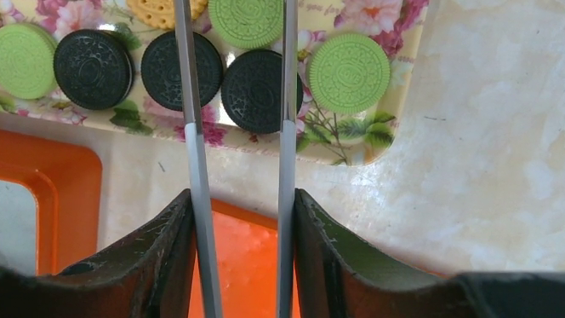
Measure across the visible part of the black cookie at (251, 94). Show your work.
Real size ~ 4.5 cm
Endpoints: (251, 131), (252, 50)
Apparent size = sqrt((252 - 251)**2 + (131 - 50)**2) = 81 px
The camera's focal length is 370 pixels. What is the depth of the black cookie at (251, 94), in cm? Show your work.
Distance = focal length * real size / apparent size = 370 * 4.5 / 81 = 20.6 cm
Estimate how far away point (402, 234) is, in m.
0.235
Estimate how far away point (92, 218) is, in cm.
24.2
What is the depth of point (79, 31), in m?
0.206
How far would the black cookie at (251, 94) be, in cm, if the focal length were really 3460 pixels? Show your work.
Distance = focal length * real size / apparent size = 3460 * 4.5 / 81 = 192.2 cm
